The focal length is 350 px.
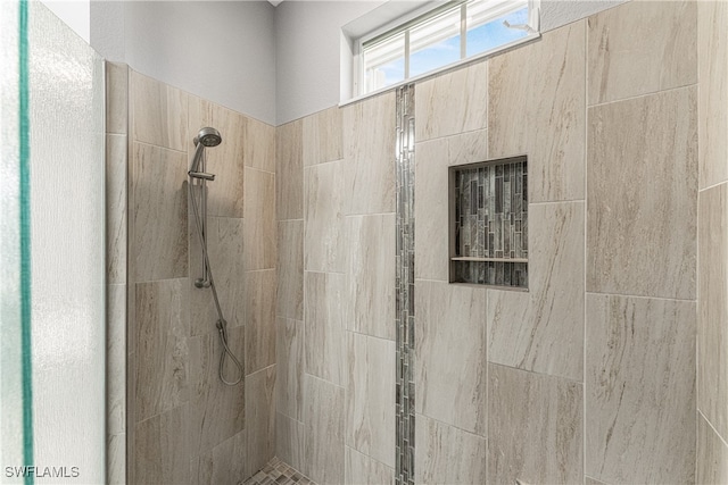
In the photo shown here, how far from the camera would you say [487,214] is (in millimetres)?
1254

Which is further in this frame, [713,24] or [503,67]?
[503,67]

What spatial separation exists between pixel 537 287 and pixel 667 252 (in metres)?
0.33

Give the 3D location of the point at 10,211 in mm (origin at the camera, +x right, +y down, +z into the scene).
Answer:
(-790, -69, 791)

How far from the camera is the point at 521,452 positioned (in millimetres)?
1138

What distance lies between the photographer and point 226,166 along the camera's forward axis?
5.45 ft

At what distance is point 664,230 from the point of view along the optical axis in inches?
36.5

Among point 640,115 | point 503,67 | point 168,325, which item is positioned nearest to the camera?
point 640,115

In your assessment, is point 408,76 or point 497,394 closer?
point 497,394

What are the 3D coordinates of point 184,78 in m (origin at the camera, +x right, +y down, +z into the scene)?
(-0.76, -0.69, 1.49)

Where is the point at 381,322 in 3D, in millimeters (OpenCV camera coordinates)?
(74, 335, 1486)

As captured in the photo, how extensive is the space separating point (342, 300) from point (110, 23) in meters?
1.36

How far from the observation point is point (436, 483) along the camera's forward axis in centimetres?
133

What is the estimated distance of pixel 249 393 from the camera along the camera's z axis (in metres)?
1.78

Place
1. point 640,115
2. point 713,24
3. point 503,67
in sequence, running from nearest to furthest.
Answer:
point 713,24 < point 640,115 < point 503,67

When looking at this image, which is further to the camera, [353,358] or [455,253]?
[353,358]

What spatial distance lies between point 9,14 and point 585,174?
148 cm

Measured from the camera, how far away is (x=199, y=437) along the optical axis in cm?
154

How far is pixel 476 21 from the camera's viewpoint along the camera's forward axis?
137cm

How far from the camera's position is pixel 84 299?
1.09 metres

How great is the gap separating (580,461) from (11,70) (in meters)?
1.77

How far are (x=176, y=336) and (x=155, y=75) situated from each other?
1.04 metres

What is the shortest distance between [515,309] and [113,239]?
1.39 metres
